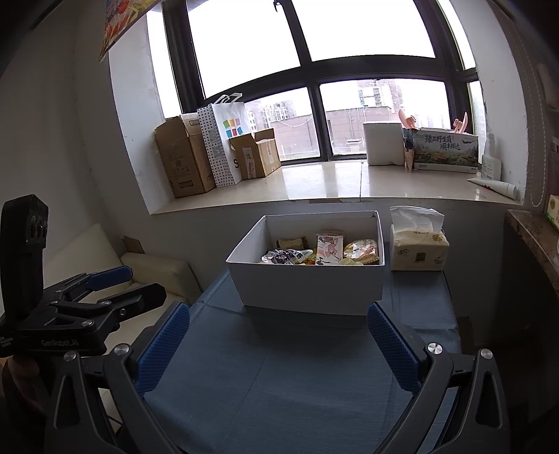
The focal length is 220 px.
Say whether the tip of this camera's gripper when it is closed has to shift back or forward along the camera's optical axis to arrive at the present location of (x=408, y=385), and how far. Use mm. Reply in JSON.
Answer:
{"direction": "back", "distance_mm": 69}

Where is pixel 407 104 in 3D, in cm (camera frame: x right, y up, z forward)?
(63.3, 65.7, 72.9)

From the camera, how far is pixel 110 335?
2.453 ft

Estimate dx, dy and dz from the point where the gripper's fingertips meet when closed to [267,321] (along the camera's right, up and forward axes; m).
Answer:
(-0.018, -0.122, 0.278)

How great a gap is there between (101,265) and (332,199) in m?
1.314

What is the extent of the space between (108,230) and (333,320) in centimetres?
143.5

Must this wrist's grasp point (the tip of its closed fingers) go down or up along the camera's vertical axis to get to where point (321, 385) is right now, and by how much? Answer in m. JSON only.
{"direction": "down", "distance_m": 0.180}

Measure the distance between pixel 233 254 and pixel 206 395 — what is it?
27.8cm

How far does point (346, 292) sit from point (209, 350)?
0.911 ft

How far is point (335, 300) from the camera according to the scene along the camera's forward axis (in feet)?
1.189

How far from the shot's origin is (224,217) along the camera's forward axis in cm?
72.8

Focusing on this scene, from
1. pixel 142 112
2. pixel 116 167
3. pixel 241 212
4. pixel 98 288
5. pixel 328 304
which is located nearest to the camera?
pixel 98 288

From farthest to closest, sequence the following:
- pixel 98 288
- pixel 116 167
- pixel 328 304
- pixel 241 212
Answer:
pixel 116 167 → pixel 241 212 → pixel 328 304 → pixel 98 288

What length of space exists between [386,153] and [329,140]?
339 mm

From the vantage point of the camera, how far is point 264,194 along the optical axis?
707 millimetres

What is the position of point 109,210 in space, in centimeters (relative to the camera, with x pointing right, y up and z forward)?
(-106.9, 20.5, 107.5)

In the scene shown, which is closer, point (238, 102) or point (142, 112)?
point (142, 112)

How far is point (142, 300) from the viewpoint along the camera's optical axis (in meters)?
0.124

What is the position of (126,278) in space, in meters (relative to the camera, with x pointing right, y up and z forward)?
(-0.170, -0.042, 0.200)

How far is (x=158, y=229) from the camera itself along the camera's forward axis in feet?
3.073

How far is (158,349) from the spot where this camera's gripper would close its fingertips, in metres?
0.076

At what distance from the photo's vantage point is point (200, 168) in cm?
89.9

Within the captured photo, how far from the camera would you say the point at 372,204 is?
1.685ft

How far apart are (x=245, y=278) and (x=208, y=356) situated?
0.172 metres

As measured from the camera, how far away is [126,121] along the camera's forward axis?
70.1 centimetres

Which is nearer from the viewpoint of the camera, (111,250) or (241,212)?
(241,212)

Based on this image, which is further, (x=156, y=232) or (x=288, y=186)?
(x=156, y=232)
